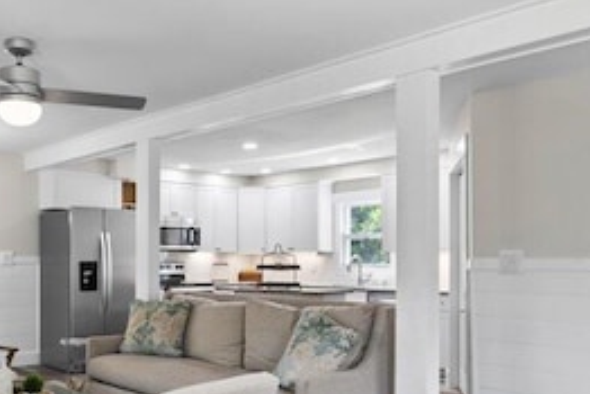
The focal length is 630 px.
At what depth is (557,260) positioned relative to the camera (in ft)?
15.3

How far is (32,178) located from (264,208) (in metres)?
3.28

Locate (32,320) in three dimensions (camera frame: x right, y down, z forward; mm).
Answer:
(-3155, 1482, 7056)

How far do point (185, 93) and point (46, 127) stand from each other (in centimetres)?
171

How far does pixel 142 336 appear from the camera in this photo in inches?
187

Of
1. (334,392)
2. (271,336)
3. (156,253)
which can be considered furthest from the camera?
(156,253)

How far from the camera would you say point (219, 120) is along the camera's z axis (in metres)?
5.03

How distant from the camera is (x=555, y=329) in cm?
461

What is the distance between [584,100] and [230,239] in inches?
205

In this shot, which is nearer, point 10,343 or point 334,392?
point 334,392

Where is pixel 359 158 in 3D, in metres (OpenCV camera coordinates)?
(0.68, -0.42, 7.87)

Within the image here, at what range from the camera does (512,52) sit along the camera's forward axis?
3624mm

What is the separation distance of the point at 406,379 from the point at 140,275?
2.61 meters

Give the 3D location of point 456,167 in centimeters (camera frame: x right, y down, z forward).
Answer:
(144, -24, 642)

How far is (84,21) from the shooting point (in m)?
3.31

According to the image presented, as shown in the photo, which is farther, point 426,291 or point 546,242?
point 546,242

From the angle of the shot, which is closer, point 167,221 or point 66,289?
point 66,289

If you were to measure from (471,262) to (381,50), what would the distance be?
1868 millimetres

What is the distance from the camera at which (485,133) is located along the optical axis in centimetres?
505

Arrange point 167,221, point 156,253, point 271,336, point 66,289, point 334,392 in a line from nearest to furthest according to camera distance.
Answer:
1. point 334,392
2. point 271,336
3. point 156,253
4. point 66,289
5. point 167,221

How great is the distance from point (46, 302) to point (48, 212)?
3.52 ft

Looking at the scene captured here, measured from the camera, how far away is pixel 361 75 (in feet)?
13.5

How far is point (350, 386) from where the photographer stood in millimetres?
3555
